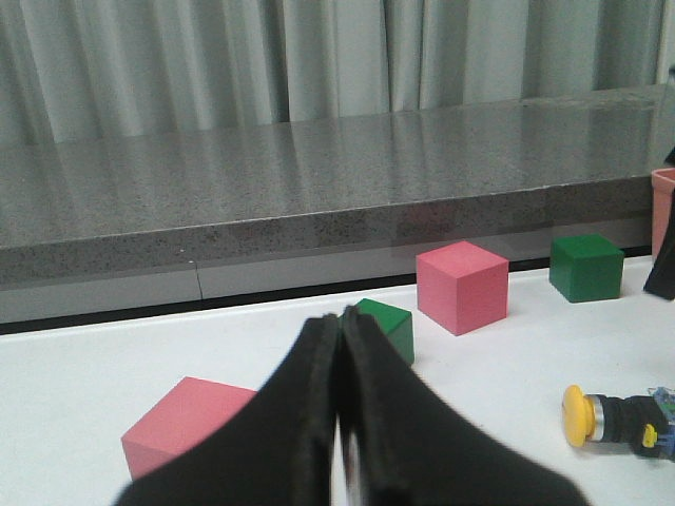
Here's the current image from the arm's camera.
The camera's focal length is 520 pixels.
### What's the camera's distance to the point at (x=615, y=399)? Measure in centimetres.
33.9

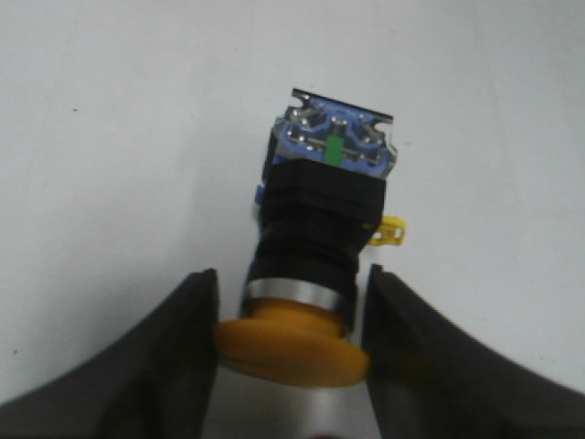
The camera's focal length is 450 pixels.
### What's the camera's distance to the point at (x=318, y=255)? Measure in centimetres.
11.0

